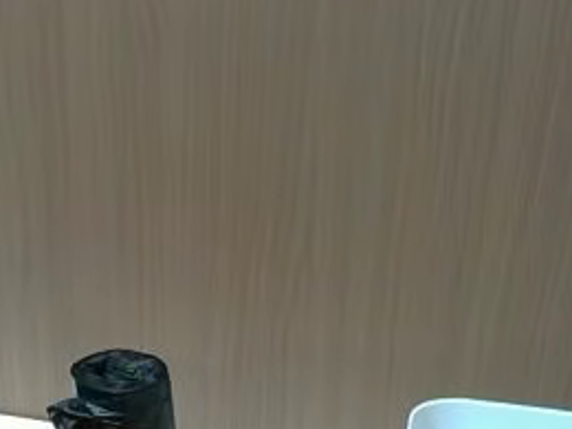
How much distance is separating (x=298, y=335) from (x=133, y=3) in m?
0.25

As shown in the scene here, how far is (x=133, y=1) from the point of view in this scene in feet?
1.86

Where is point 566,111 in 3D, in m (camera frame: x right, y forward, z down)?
(0.159, 0.546, -0.058)

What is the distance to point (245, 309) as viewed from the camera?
0.61 m

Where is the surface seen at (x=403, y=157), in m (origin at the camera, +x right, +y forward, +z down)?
(0.071, 0.566, -0.034)

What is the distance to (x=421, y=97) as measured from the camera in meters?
0.56

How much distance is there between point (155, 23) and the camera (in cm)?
56.7

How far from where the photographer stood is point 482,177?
0.56 m

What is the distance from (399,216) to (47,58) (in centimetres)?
25.6

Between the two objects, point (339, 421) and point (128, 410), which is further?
point (339, 421)

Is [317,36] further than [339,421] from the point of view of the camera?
No

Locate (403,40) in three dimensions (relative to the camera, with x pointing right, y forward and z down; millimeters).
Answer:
(67, 549, -102)

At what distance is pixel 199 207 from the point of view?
59.4 cm

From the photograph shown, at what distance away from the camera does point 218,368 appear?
622 mm

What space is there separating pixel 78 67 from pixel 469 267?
0.942ft

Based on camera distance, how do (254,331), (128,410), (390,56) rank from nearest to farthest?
(128,410)
(390,56)
(254,331)

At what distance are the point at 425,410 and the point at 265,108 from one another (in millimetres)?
217

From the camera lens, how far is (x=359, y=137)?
1.860 feet

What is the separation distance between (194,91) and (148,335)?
7.07 inches

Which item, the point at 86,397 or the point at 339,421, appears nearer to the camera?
the point at 86,397

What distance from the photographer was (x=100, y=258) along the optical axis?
0.61m

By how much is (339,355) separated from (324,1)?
232 mm

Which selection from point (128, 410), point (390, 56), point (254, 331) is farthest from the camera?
point (254, 331)
